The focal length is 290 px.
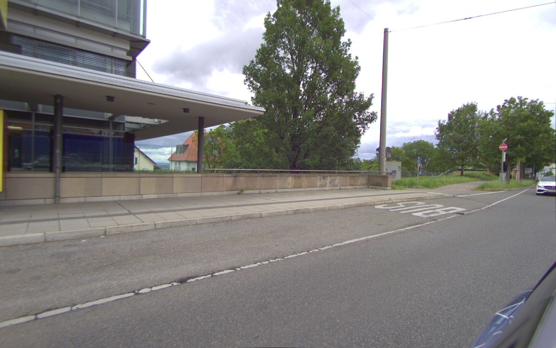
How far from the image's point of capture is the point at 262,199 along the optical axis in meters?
11.0

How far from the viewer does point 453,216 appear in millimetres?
10006

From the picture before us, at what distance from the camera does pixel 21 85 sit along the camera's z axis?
7790mm

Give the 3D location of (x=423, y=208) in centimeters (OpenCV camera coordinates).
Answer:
(592, 143, 1138)

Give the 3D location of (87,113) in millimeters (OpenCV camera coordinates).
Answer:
(-8166, -2401, 12539)

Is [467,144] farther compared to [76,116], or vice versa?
[467,144]

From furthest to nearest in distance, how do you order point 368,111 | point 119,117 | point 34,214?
point 368,111
point 119,117
point 34,214

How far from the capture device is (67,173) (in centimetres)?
895

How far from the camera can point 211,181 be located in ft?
39.5

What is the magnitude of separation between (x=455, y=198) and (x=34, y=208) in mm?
17932

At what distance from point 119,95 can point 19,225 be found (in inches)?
170

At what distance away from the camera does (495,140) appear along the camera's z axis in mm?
31502

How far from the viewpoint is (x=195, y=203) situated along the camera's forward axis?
947 cm

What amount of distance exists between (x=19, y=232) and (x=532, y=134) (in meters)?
37.9

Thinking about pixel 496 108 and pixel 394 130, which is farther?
pixel 496 108

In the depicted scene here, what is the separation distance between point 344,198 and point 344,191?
328 centimetres

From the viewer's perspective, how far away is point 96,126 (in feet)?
42.3

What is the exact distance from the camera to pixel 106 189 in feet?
31.6

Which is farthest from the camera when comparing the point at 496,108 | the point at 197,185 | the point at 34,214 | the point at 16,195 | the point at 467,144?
the point at 467,144

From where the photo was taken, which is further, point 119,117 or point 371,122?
point 371,122

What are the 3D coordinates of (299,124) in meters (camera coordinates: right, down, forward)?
(1.59, -2.74, 17.83)

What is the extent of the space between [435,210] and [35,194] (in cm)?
1343

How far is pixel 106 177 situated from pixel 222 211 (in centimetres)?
446
